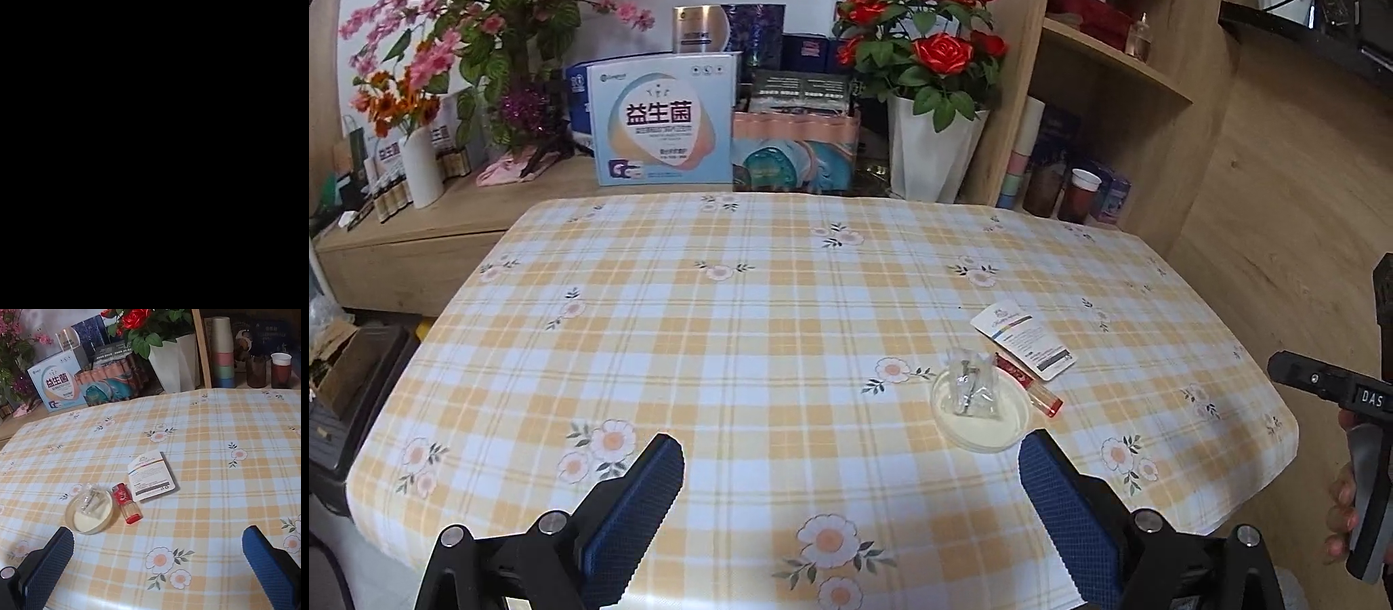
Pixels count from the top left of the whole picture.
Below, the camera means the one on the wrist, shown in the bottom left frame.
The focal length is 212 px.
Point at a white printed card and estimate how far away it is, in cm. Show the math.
Location: (153, 477)
Endpoints: (129, 481), (167, 468)
Size in the image = √((167 - 129)² + (481 - 468)²) = 40 px
Physical size ≈ 7.1 cm
Depth = focal length · physical size / size in the image = 212 · 7.1 / 40 = 37.6 cm
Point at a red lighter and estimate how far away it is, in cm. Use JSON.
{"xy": [127, 505], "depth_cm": 33.7}
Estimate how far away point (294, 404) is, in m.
0.445
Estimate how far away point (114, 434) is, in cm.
50.8
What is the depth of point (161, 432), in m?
0.471
